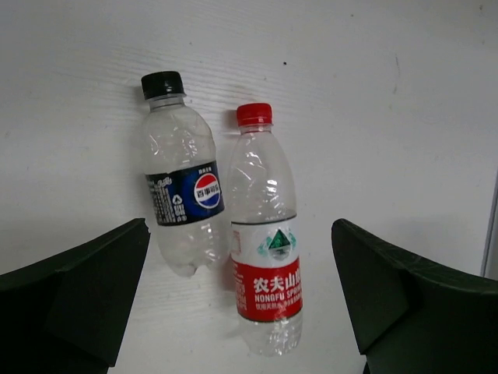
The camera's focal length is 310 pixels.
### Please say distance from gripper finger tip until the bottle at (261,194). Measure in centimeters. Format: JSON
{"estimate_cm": 11.2}

